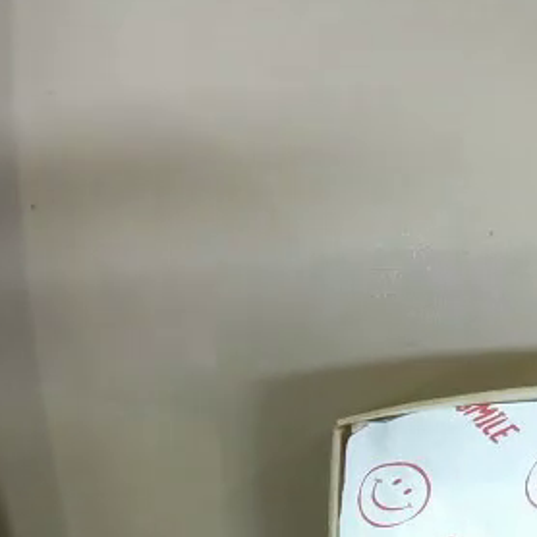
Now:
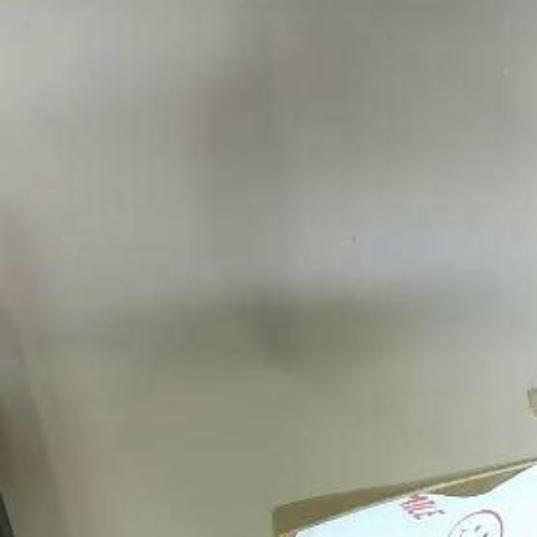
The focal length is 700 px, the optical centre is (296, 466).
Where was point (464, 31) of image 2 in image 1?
out of view
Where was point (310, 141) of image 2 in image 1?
out of view
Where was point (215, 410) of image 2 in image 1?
[366, 24]
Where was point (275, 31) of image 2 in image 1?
out of view
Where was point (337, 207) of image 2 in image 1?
out of view
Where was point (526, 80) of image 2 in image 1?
out of view
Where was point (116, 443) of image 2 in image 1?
[161, 59]
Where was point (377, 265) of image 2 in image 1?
out of view
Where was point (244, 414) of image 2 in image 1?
[420, 42]
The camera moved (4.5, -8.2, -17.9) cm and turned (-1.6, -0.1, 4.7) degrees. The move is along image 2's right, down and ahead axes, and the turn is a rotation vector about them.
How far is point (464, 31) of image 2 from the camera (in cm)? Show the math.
Same point in image 1: out of view, so can't triangulate
Estimated depth ≈ 27.4 cm
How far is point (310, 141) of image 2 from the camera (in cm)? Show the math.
Same point in image 1: out of view, so can't triangulate
Estimated depth ≈ 28.3 cm
